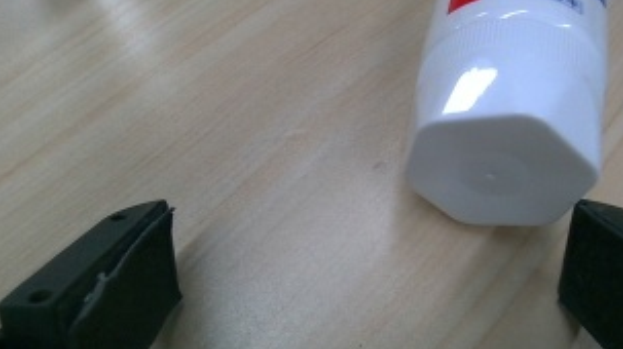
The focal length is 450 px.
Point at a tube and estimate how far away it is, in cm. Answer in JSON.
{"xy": [510, 89], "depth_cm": 7.8}
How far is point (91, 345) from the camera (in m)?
0.060
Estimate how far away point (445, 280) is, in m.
0.104
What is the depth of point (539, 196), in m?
0.088
